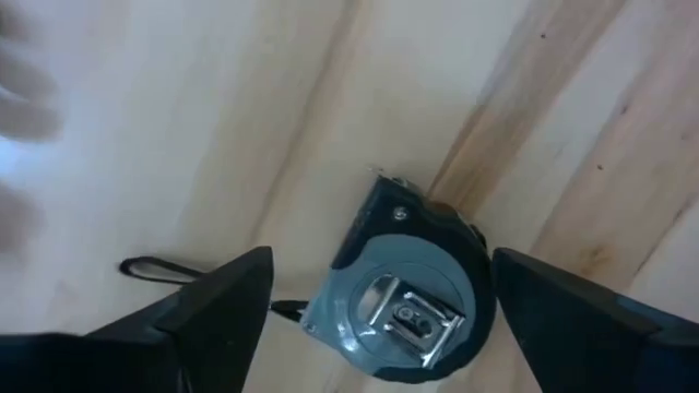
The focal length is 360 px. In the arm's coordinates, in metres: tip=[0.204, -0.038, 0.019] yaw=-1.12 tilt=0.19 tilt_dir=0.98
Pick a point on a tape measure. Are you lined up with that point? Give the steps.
Tape measure: at (403, 294)
Spot straight below the gripper: (385, 256)
Error right in the picture ~ 0.006 m
Error up in the picture ~ -0.012 m
Picture right, in the arm's axes = (cos(yaw), sin(yaw)) = (cos(-1.12), sin(-1.12)) = (0.436, -0.900)
Picture up, in the arm's axes = (-sin(yaw), cos(yaw)) = (0.900, 0.436)
Move = error right * picture right + error up * picture up = 0.006 * (0.436, -0.900) + (-0.012) * (0.900, 0.436) = (-0.008, -0.011) m
New position = tip + move = (0.204, -0.038) + (-0.008, -0.011) = (0.196, -0.049) m
Length of the move = sqrt((-0.008)**2 + (-0.011)**2) = 0.014 m
Lined up (within 0.02 m)? 0.014 < 0.02, so yes
